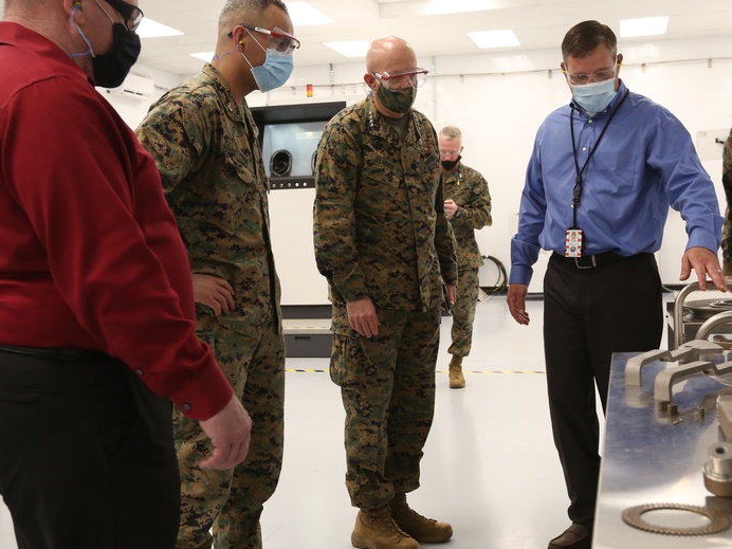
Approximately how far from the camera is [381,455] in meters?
2.78

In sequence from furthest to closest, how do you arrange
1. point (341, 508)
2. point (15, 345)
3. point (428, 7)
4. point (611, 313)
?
point (428, 7)
point (341, 508)
point (611, 313)
point (15, 345)

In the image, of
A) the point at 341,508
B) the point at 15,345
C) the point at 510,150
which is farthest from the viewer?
the point at 510,150

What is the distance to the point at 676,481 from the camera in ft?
3.58

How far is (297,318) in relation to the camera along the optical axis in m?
7.16

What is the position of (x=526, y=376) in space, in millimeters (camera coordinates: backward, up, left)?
(-5878, -715, -1129)

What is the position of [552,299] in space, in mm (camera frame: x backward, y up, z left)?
(-2747, -84, -615)

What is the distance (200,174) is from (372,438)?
1110 millimetres

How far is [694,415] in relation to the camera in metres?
1.44

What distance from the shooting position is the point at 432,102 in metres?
12.2

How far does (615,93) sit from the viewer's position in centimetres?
264

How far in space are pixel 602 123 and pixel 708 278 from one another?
1.98ft

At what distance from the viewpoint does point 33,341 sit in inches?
50.0

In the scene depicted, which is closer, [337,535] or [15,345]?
[15,345]

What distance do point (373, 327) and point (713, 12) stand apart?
29.1 ft

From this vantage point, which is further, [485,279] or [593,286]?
[485,279]

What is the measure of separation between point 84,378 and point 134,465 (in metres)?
0.16

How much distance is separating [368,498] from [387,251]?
0.82 meters

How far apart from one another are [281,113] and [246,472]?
16.4ft

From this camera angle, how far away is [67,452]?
127 centimetres

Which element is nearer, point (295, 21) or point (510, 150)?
point (295, 21)

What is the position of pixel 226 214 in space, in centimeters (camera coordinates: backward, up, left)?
(-212, 15, 35)

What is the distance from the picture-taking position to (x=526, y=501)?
3.25 metres
